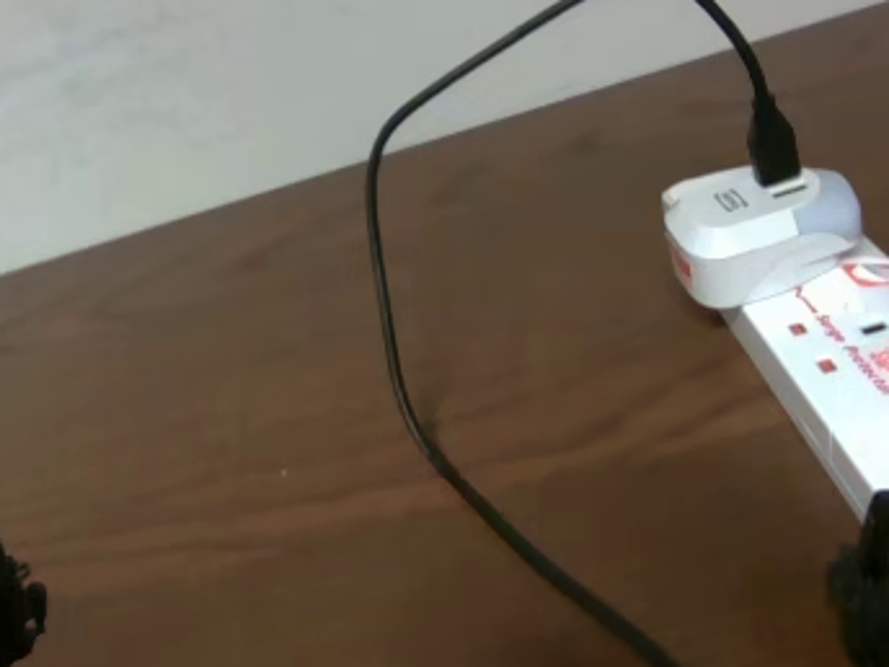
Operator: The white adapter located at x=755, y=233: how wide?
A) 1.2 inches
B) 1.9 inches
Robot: B) 1.9 inches
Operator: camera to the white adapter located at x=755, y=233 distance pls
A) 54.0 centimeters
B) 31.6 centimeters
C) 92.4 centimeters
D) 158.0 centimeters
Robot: B) 31.6 centimeters
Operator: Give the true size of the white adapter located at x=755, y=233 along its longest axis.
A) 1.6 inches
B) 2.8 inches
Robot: B) 2.8 inches
